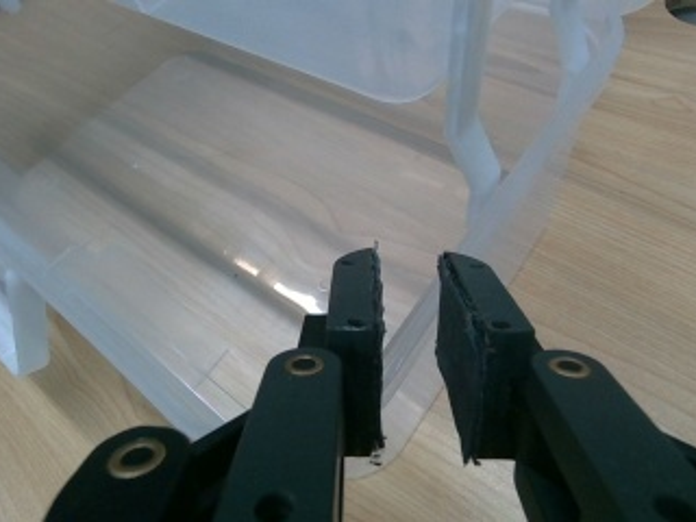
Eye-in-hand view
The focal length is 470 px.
[request] The point at (355, 194) is how far from the camera?
[reply] 26.2 centimeters
[request] What's the 3D distance the point at (7, 301) to the point at (131, 25)?
[reply] 32.8 centimeters
[request] Find the distance between the point at (131, 25) and the camera.
[reply] 40.7 centimeters
[request] Estimate depth: the point at (523, 433).
[reply] 7.3 centimeters
[request] Tell me the distance from the viewpoint to the point at (618, 229).
[reply] 22.2 centimeters
[request] does the point at (7, 301) sit closer to the lens than the point at (196, 151) does
Reply YES or NO.
[reply] YES
